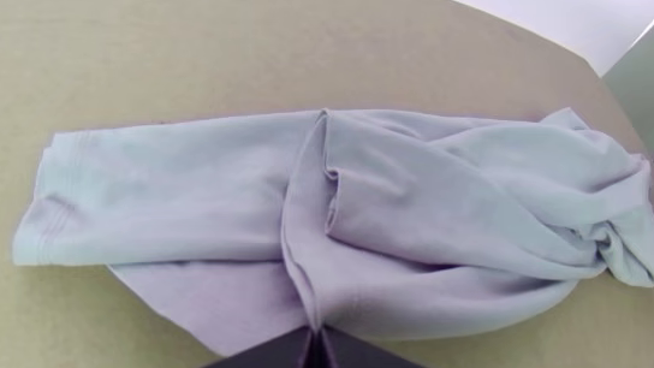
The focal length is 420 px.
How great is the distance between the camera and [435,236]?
8.29 inches

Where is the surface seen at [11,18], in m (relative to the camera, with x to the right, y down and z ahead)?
(-0.231, -0.131, 0.224)

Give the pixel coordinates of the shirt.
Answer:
[188,190]

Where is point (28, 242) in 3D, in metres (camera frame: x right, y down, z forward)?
(-0.130, 0.022, 0.145)

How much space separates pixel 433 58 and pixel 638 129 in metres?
1.57

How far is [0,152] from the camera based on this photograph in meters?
0.17

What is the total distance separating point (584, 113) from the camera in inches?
20.89

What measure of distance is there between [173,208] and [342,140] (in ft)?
0.30

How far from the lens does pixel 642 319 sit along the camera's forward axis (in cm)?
32.9

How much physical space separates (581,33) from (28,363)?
98.1cm

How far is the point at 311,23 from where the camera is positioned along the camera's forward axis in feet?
1.13

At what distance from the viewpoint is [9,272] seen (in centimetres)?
14.8

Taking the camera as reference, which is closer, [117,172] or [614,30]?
[117,172]

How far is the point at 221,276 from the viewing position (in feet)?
0.54

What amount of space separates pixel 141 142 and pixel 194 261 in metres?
0.07

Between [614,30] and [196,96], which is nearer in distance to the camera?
[196,96]

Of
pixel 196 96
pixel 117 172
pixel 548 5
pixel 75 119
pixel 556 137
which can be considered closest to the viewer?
pixel 117 172

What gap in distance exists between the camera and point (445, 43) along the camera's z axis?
1.408 feet
